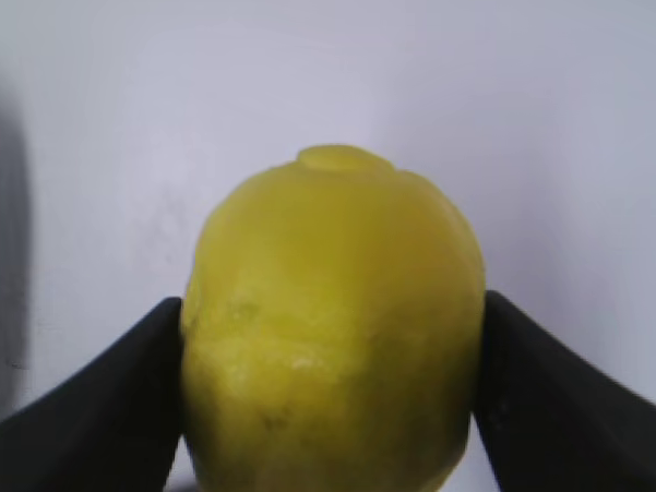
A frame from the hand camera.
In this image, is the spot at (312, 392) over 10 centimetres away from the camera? No.
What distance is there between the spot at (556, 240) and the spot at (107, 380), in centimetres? Estimated: 23.5 centimetres.
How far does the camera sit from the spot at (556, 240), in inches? Depth: 10.5 inches.
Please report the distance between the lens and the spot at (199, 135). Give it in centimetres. Around 25.0 centimetres.
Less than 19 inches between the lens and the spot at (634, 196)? Yes.
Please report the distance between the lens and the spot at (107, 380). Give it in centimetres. Estimated at 8.6 centimetres.
